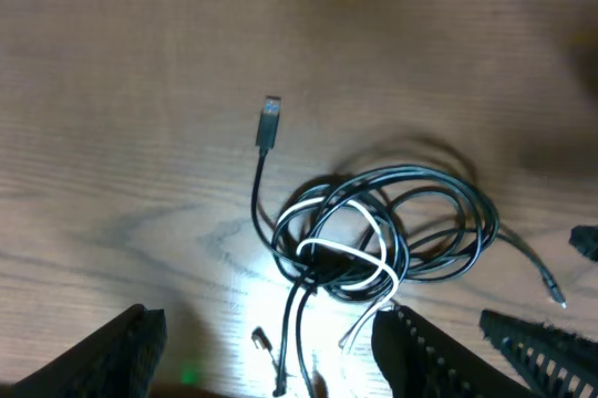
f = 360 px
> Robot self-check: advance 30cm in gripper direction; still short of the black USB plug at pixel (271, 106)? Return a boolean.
false
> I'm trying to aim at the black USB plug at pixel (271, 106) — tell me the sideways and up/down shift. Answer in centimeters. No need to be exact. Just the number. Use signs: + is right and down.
0, -1
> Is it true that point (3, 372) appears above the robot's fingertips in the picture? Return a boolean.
false
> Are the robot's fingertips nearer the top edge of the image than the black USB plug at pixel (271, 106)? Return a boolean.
false
